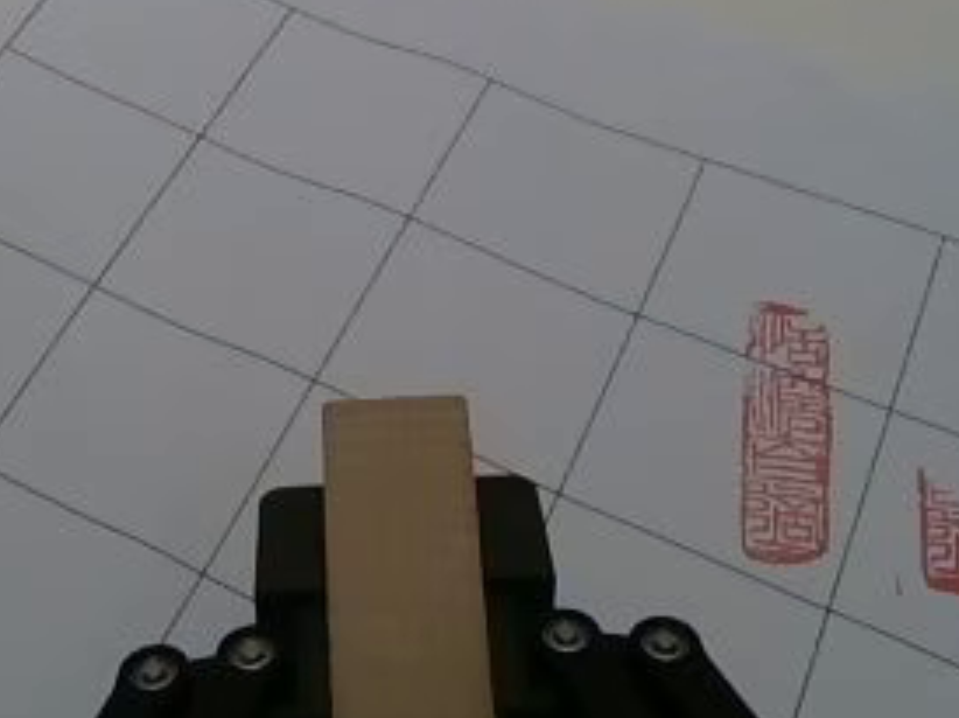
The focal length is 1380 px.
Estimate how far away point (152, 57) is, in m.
0.240
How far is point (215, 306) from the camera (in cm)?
21.3
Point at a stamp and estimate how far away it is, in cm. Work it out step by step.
Position in the image: (792, 351)
Opposite edges: (740, 432), (831, 432)
Span in the image = 831 - 740 = 91 px
True span: about 1.4 cm
Depth = focal length * true span / span in the image = 1380 * 1.4 / 91 = 21.2 cm
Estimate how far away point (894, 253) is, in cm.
22.0
